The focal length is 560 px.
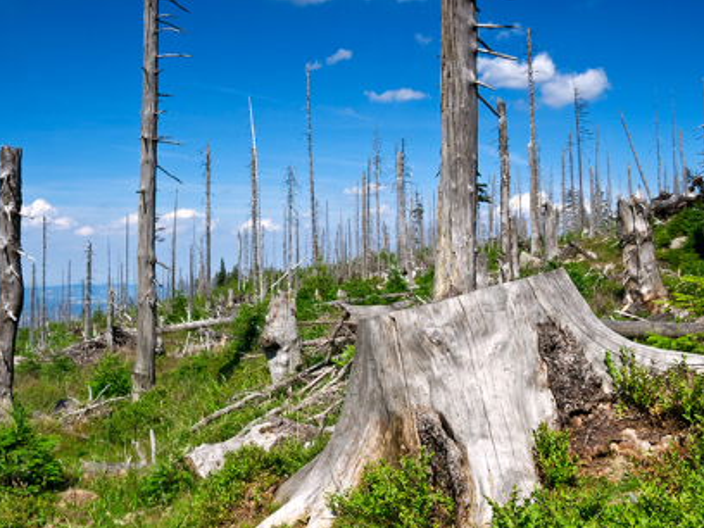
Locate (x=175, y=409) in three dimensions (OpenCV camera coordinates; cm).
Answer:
(-336, 274, 1059)

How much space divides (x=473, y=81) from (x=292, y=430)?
460 cm

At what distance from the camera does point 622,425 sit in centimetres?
499

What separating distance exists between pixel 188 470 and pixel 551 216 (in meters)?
27.1

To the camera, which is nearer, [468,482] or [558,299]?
[468,482]

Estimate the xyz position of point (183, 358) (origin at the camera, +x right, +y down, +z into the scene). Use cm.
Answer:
(-499, 276, 1647)

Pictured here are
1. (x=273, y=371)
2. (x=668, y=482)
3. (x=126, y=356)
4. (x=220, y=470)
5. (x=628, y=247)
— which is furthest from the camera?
(x=126, y=356)

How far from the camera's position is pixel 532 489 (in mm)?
4480

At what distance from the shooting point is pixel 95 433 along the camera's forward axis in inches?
410

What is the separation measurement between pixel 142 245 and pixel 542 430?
1011 cm

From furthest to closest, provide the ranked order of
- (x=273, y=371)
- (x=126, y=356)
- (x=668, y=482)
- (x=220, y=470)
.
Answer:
(x=126, y=356) > (x=273, y=371) > (x=220, y=470) > (x=668, y=482)

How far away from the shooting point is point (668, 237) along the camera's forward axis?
22.9 meters

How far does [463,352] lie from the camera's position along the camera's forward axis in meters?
4.76

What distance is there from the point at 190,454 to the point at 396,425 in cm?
346

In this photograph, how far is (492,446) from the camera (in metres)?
4.63

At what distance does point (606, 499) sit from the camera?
400cm

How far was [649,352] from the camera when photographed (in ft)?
18.1

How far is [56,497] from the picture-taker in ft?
22.6

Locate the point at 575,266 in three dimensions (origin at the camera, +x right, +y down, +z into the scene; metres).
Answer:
(7.87, 0.03, 21.11)

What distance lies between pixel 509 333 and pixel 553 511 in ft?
5.05

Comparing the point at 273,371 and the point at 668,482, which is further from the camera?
the point at 273,371

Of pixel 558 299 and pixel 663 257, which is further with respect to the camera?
pixel 663 257

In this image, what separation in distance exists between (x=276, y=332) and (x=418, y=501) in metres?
6.21
